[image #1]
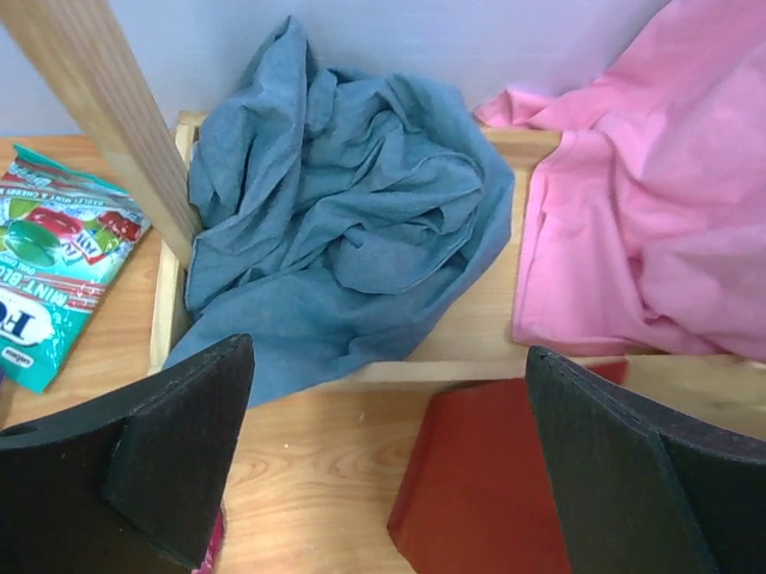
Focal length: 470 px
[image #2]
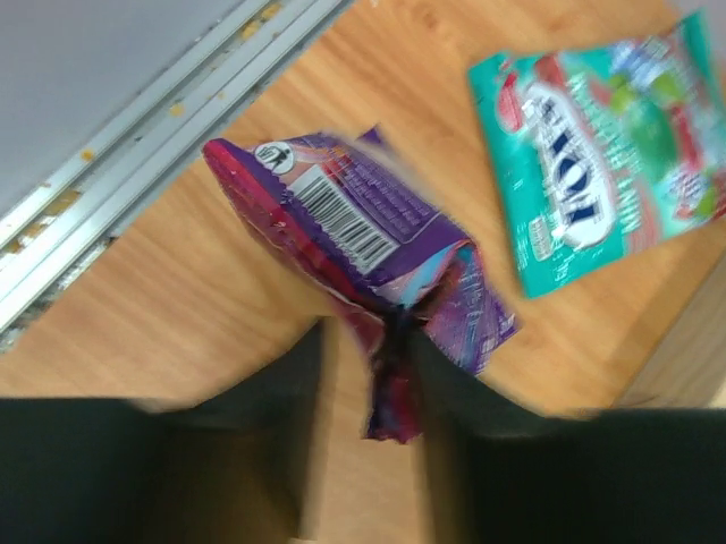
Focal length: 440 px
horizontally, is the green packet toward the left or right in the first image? left
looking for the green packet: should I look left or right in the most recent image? right
